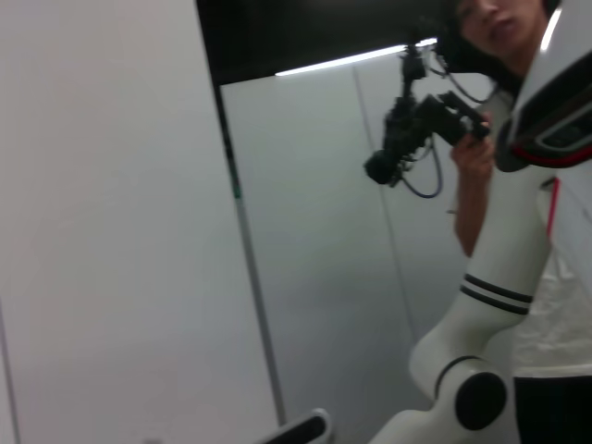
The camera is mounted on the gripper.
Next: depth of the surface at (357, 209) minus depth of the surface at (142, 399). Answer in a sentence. The depth of the surface at (357, 209) exceeds that of the surface at (142, 399) by 64.1 centimeters.
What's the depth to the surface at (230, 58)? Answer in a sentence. The camera sees the surface at (230, 58) at a depth of 363.8 centimeters.
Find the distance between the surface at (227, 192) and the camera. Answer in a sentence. Looking through the camera, the surface at (227, 192) is about 94.3 centimeters away.
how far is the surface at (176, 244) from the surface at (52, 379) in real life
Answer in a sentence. The Euclidean distance from the surface at (52, 379) to the surface at (176, 244) measures 27.1 centimeters.
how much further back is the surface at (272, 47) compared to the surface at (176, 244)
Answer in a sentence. The distance from the camera to the surface at (272, 47) exceeds that to the surface at (176, 244) by 276.8 centimeters.
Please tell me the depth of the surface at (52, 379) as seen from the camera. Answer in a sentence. The surface at (52, 379) lies at roughly 85.4 centimeters from the camera.
